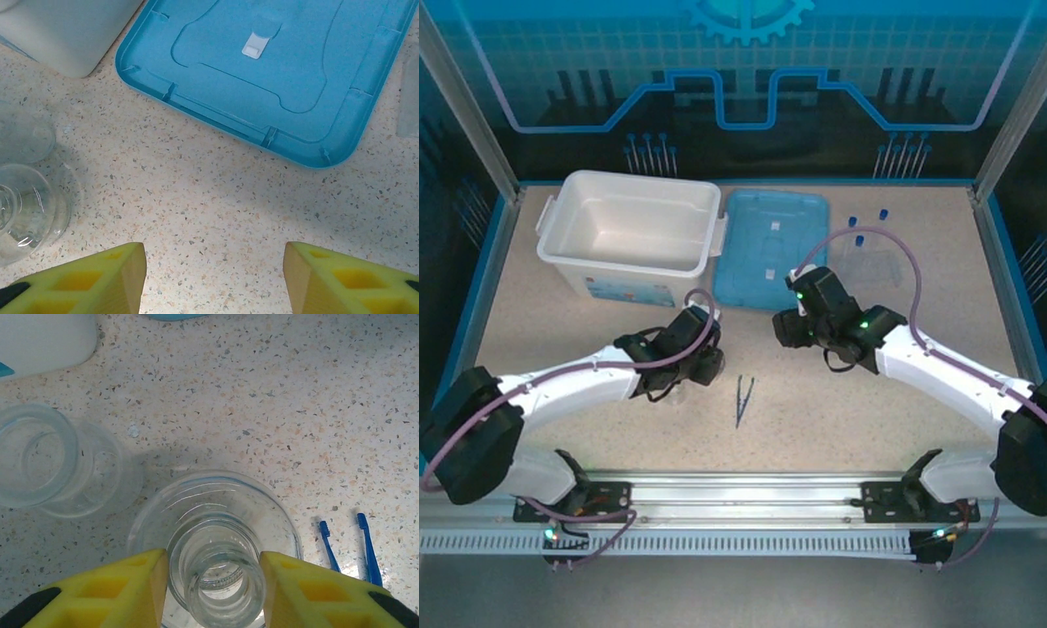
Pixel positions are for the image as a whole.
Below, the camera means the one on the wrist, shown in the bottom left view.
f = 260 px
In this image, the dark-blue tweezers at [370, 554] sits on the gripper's right.
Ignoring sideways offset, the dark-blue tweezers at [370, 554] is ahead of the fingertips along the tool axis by 0.049 metres.
